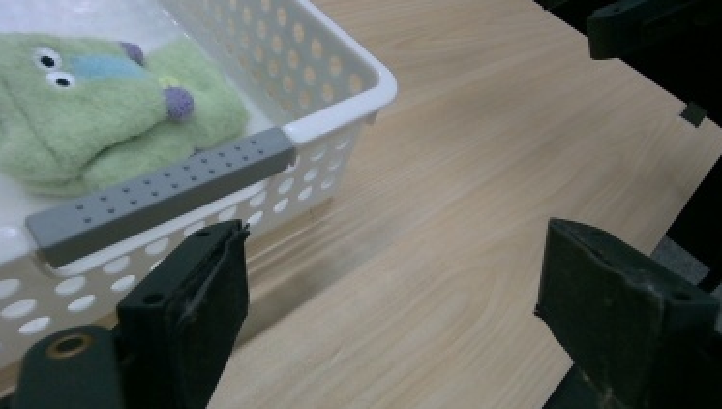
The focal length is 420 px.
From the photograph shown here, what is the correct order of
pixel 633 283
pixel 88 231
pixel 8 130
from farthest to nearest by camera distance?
1. pixel 8 130
2. pixel 88 231
3. pixel 633 283

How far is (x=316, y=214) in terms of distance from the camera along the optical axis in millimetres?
232

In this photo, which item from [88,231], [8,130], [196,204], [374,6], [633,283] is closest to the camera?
[633,283]

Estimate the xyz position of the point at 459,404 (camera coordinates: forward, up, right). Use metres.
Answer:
(0.186, -0.090, 0.044)

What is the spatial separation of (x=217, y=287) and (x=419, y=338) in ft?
0.47

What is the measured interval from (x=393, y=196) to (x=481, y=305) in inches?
3.16

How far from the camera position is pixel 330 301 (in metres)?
0.20

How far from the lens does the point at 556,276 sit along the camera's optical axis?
88mm

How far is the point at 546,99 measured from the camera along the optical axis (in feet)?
1.24

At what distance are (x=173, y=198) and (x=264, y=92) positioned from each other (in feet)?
0.49

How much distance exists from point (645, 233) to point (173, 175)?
12.34 inches

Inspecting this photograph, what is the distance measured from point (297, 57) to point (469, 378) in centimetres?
18.3

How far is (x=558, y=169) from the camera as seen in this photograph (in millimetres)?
317

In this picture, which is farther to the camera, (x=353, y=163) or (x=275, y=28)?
(x=353, y=163)

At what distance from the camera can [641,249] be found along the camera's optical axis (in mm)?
286

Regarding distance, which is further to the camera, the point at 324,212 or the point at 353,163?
the point at 353,163

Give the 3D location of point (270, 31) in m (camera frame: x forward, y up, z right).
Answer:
(0.229, 0.094, -0.050)

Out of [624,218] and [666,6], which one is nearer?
[666,6]

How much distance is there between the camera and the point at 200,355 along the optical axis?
70mm

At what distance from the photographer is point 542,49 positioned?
1.446 feet

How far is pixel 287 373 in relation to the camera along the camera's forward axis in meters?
0.17

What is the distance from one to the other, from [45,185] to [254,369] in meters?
0.12

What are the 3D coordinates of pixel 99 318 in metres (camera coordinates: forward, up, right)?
(0.168, -0.046, -0.106)
